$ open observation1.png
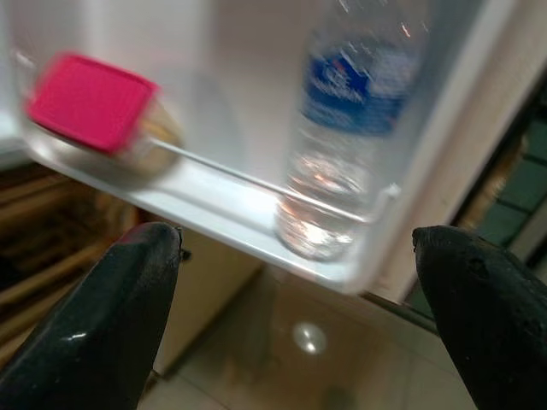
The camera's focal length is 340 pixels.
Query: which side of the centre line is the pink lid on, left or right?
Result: Left
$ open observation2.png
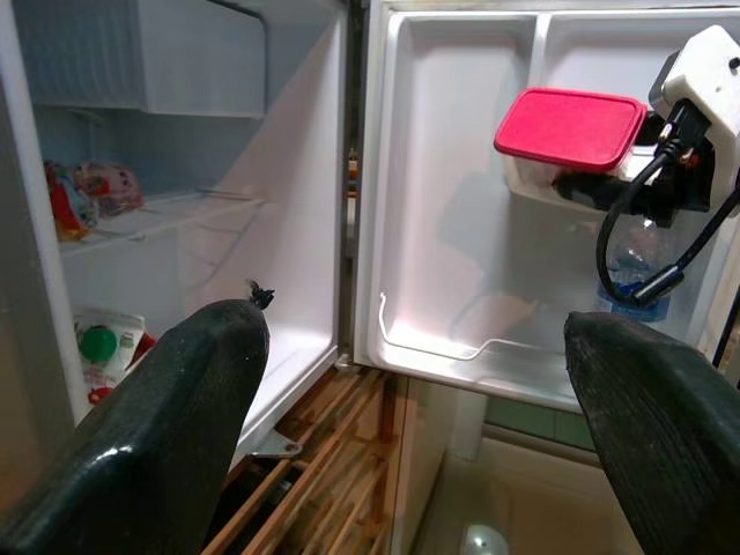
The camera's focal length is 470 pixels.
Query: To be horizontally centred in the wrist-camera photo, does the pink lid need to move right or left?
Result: Left
